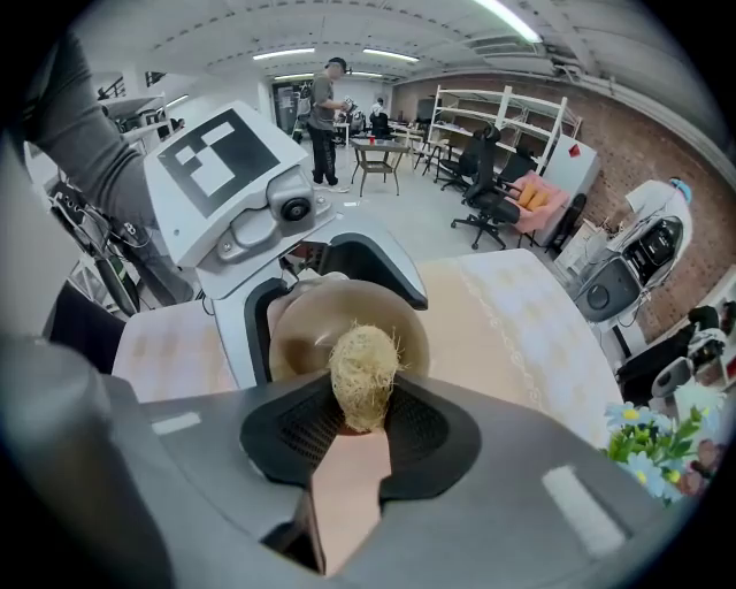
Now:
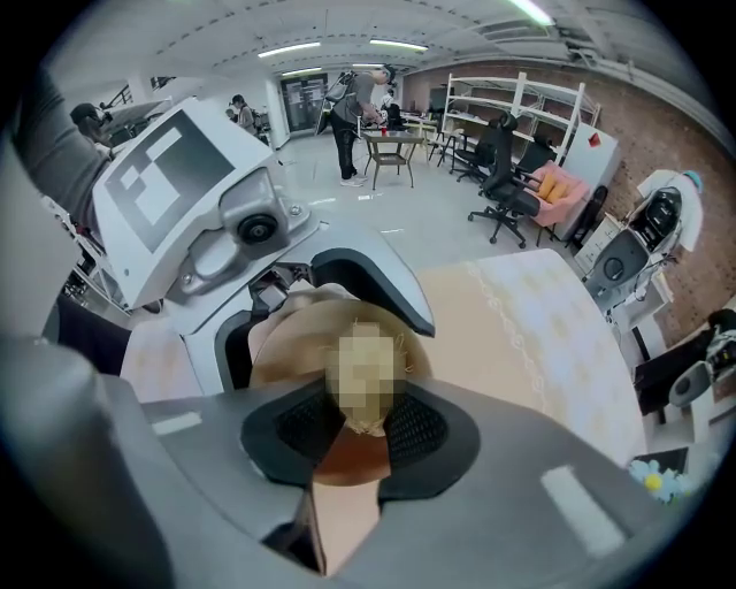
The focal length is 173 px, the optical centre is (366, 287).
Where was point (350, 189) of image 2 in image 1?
[337, 195]
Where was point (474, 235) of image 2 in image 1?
[457, 241]
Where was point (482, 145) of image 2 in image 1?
[466, 155]
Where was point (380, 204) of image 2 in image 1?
[366, 210]
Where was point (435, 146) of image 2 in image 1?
[421, 156]
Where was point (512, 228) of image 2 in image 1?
[493, 235]
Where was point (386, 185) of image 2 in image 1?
[373, 192]
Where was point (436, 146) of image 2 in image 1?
[422, 156]
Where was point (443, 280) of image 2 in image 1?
[429, 271]
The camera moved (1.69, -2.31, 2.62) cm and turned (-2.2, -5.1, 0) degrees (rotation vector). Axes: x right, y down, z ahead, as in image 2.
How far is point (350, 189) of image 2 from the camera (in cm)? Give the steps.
Same point in image 1: (337, 195)
Lens distortion: too large to triangulate
Estimated depth ≈ 214.0 cm
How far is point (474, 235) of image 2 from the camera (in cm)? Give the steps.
Same point in image 1: (457, 241)
Lens distortion: too large to triangulate
Estimated depth ≈ 156.0 cm
